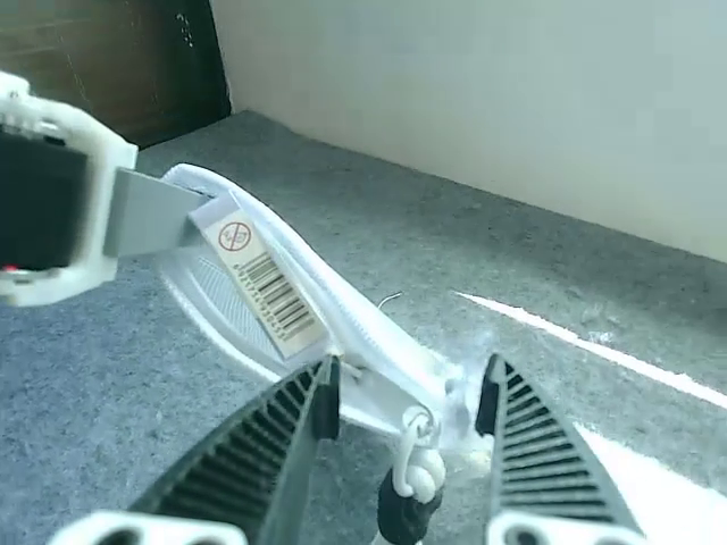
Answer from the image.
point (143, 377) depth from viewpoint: 358 millimeters
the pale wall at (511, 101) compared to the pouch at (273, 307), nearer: the pouch
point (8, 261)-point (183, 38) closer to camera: point (8, 261)
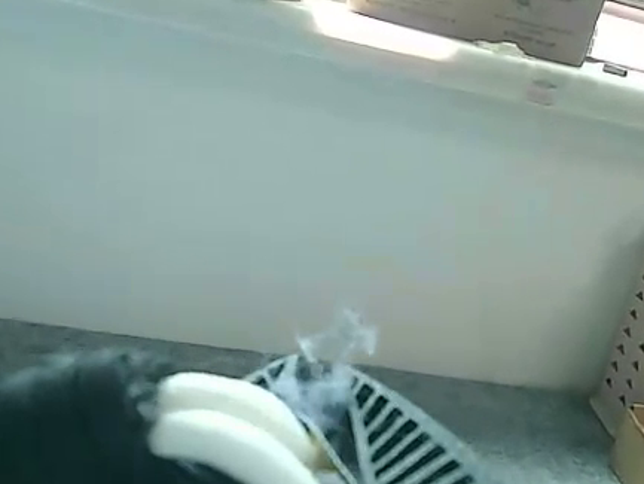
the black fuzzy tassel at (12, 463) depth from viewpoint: 87 millimeters
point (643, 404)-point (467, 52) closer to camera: point (467, 52)
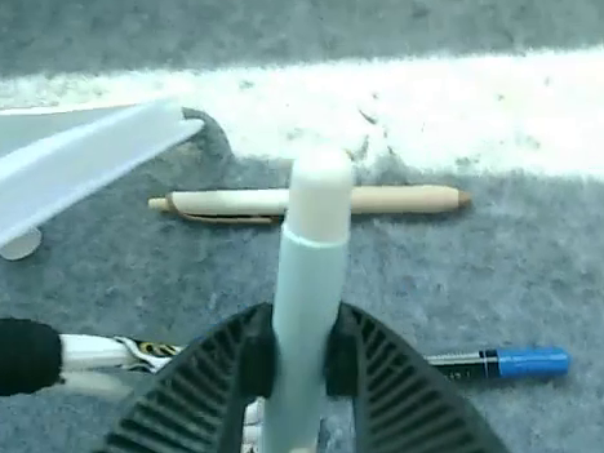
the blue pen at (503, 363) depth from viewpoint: 219 millimeters
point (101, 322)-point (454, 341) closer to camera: point (454, 341)
